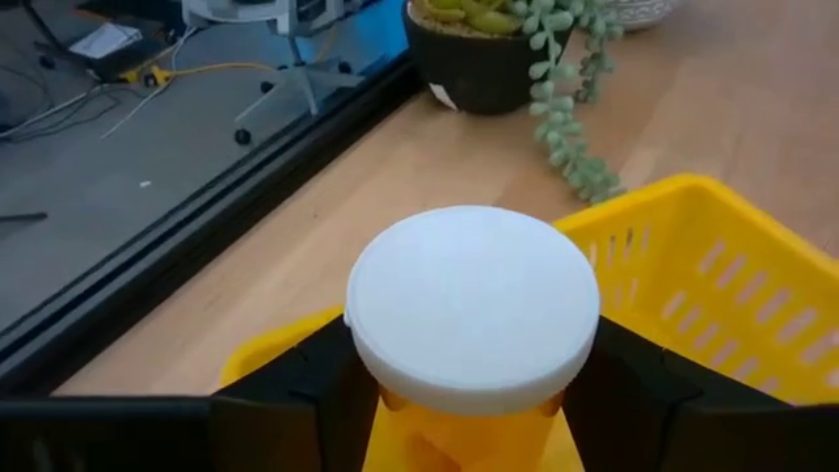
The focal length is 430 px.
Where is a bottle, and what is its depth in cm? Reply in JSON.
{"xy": [472, 315], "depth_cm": 6.6}
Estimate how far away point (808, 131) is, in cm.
23.2
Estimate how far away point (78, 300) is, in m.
0.173
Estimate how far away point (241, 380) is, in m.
0.065
